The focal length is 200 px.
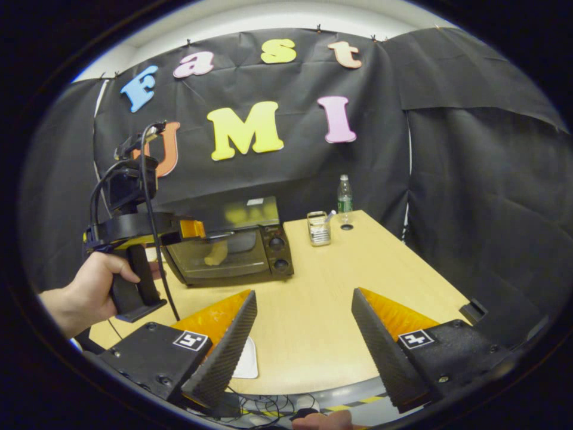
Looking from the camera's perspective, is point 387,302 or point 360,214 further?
point 360,214

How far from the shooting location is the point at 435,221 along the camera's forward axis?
31.10 inches

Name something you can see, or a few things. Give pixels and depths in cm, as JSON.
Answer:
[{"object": "yellowish food", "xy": [213, 254], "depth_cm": 47.7}, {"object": "bottle", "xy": [343, 194], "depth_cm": 76.7}, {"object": "metal basket", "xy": [319, 228], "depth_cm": 65.4}]

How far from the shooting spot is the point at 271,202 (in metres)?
0.621

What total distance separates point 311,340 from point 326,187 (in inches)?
31.42

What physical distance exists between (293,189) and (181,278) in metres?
0.677

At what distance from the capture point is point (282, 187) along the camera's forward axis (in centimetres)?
92.7

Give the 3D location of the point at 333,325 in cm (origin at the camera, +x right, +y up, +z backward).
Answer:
(9.8, -27.4, -34.3)

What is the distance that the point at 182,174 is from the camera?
84.6 centimetres

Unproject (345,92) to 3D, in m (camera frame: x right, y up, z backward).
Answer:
(0.296, 0.745, -0.778)

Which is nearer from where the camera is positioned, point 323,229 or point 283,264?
point 283,264

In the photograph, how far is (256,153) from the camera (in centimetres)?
86.4

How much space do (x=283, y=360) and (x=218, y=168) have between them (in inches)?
35.04

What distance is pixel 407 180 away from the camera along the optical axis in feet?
3.198

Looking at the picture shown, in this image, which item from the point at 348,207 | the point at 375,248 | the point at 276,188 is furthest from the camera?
the point at 276,188

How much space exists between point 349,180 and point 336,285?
67.3 centimetres

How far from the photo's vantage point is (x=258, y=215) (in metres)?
0.515

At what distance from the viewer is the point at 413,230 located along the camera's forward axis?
38.71 inches
